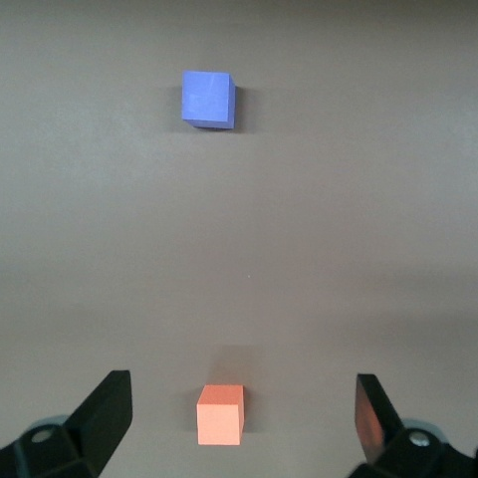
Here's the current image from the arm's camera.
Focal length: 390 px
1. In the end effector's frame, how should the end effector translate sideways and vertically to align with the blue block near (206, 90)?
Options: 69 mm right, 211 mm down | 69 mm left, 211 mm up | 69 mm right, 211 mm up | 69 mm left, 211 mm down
69 mm left, 211 mm up
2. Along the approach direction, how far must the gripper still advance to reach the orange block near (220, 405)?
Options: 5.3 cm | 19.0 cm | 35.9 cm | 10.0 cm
35.9 cm
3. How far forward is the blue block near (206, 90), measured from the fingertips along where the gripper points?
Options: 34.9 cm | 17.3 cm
34.9 cm
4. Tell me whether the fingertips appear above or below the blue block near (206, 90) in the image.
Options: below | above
below
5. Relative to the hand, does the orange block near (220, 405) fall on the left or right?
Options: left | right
left
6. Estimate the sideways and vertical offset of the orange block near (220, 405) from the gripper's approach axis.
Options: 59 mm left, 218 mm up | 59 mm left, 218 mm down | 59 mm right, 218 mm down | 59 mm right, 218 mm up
59 mm left, 218 mm down
